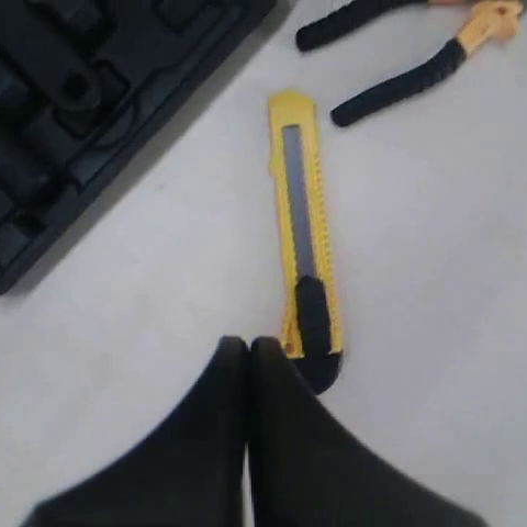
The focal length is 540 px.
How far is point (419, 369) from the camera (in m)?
0.276
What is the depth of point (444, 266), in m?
0.277
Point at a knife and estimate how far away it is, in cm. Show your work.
Position in the image: (305, 231)
Endpoints: (279, 243), (330, 240)
Apparent span = √((330 − 279)² + (243 − 240)²) = 51 px
True span ≈ 2.5 cm
Depth = focal length × true span ÷ apparent span = 540 × 2.5 ÷ 51 = 26.5 cm
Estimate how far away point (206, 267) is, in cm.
27.9
